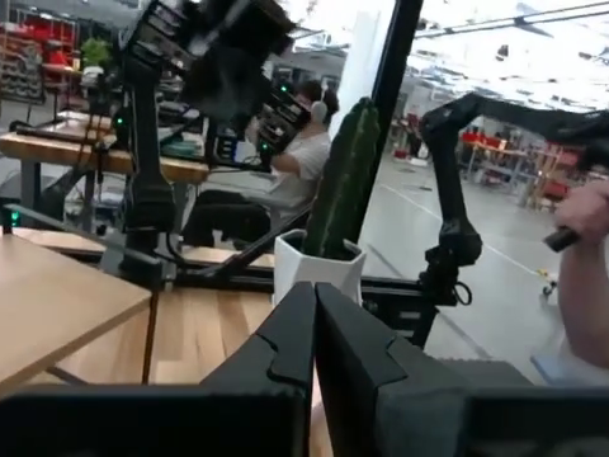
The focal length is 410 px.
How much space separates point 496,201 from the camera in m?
5.50

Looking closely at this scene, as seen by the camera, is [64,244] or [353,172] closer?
[353,172]

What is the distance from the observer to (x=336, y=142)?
0.59 m

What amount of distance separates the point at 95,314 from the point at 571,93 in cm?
554.4

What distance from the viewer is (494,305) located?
10.863 ft

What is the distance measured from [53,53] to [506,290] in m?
5.53

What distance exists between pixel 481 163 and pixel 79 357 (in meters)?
5.69

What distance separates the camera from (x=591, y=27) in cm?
443.9

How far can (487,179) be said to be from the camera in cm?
549.0

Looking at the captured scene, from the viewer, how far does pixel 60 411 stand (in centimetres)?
3.4

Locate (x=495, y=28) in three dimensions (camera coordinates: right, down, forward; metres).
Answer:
(2.104, -2.212, 4.648)

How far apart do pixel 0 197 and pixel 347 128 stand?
1964mm

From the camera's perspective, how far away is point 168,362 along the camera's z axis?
520mm

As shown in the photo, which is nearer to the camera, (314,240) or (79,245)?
(314,240)

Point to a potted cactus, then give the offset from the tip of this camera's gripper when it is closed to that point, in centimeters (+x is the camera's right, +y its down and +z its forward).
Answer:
(338, 189), offset (4.3, -7.6, 49.2)

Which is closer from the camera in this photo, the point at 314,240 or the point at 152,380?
the point at 152,380

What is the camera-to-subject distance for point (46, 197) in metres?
1.71

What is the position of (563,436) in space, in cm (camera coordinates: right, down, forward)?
(2.3, 1.9, 3.8)
